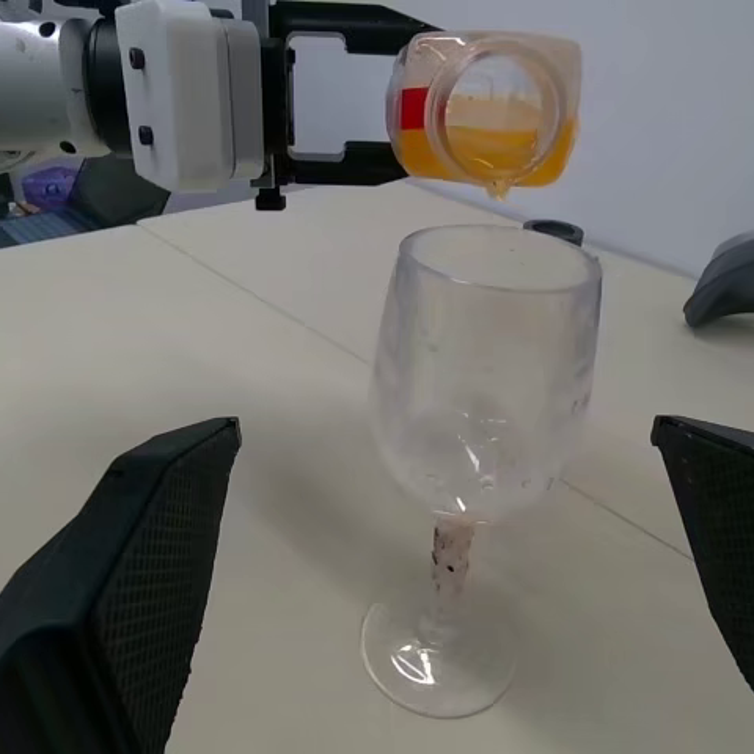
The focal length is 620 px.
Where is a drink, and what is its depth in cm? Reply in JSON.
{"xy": [497, 150], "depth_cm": 17.2}
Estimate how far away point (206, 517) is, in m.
0.086
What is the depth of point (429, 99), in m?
0.170
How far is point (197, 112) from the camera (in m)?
0.188
